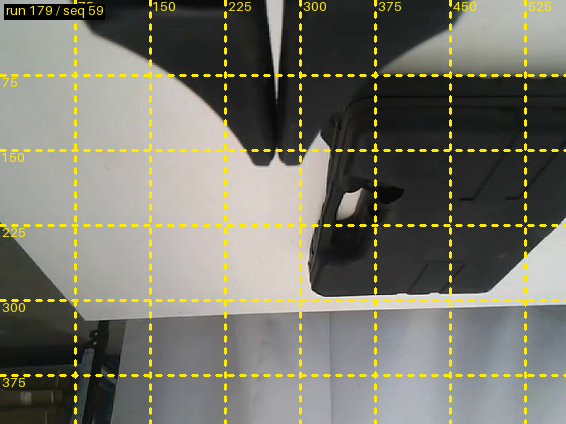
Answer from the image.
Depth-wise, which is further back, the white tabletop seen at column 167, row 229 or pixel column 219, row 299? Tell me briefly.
Pixel column 219, row 299.
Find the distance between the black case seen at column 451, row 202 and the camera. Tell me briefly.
About 14.5 inches from the camera.
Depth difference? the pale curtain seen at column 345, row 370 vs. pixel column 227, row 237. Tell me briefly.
By about 11.0 inches.
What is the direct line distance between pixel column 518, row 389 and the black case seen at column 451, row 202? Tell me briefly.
Roughly 22.9 inches in a straight line.
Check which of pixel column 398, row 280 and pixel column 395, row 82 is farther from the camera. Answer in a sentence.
Pixel column 398, row 280 lies farther out.
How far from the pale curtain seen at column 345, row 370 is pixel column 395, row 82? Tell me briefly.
~23.3 inches
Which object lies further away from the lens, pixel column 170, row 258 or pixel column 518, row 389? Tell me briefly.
Looks like pixel column 518, row 389.
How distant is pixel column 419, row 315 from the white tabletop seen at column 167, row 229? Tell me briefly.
Estimated: 21.9 inches.
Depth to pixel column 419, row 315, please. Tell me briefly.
Depth: 33.2 inches.
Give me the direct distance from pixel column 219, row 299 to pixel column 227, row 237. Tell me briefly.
Around 6.9 inches.
